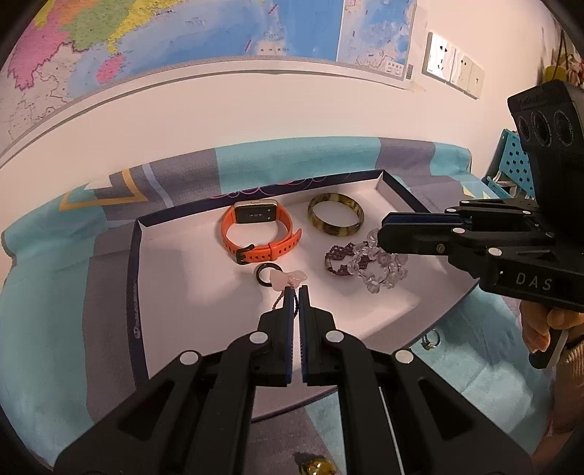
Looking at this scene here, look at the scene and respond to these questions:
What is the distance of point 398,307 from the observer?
172 millimetres

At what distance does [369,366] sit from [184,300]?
14.7 cm

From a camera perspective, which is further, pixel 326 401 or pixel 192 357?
pixel 326 401

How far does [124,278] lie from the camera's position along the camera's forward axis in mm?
161

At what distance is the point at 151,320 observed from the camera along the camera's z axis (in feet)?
0.459

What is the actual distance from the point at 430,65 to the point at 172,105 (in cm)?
41.0

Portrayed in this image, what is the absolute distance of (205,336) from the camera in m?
0.141

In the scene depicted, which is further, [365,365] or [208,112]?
[208,112]

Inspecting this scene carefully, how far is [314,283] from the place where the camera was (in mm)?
182

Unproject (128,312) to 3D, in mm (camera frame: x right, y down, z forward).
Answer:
(-113, 53, 117)

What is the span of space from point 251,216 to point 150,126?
0.166 metres

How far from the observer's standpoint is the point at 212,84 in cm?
19.8

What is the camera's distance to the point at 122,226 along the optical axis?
20.2 cm

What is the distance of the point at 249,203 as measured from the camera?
0.682ft

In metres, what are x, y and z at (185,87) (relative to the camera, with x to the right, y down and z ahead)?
(-0.119, -0.164, 0.188)

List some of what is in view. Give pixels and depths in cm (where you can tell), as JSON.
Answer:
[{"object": "white tray", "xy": [175, 278], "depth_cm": 17.0}, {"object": "black ring", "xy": [268, 275]}]

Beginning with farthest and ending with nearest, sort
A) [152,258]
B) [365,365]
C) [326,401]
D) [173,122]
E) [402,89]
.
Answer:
[402,89] > [173,122] > [152,258] > [326,401] > [365,365]

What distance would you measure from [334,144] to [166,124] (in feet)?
0.736
